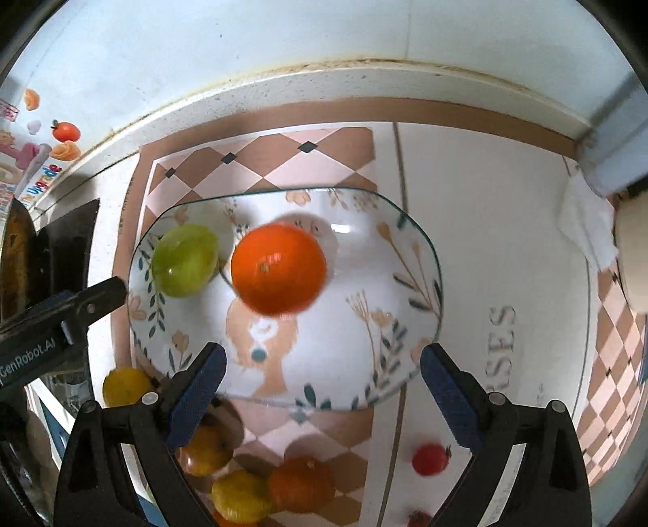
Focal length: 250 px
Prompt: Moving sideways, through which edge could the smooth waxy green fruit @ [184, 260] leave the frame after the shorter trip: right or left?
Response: left

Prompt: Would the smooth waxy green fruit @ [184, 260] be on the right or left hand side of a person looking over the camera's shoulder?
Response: left

